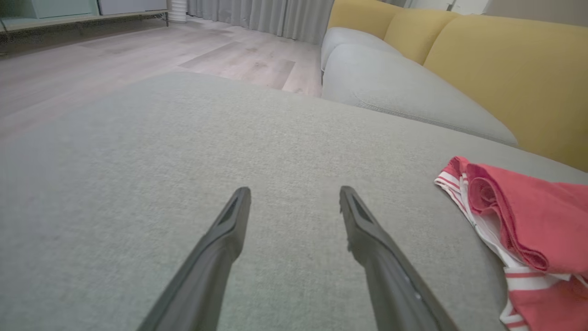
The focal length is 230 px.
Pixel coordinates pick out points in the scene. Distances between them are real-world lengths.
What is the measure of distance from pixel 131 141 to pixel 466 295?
13.46 inches

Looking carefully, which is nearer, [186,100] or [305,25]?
[186,100]

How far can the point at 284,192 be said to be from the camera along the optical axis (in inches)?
8.36

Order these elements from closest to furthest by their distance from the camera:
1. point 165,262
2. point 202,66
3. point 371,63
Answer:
point 165,262, point 371,63, point 202,66

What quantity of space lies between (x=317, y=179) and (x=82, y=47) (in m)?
2.135

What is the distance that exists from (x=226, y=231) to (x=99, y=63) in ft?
5.990

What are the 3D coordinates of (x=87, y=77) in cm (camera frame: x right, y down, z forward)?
(-109.9, -52.0, 113.9)

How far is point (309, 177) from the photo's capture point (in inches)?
9.18

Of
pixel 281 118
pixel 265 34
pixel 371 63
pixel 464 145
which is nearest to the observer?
pixel 281 118

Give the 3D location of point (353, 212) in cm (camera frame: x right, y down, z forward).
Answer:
(2.4, 1.5, 8.8)

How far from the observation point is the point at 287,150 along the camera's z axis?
261 mm

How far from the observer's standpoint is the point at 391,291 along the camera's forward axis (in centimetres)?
6.1

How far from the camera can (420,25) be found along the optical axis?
1601 millimetres

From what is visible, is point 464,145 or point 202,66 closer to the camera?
point 464,145

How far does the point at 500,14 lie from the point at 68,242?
81.77 inches

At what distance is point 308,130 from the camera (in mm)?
308

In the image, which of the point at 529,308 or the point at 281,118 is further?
the point at 281,118

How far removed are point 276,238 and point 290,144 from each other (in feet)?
0.426

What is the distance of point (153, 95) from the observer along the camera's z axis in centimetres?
32.7

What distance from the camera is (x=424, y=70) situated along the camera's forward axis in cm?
111.7

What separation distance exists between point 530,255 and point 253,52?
97.07 inches

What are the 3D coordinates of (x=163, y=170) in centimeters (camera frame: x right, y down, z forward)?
(-12.2, -0.5, 20.9)

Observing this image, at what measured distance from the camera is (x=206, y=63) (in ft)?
5.455
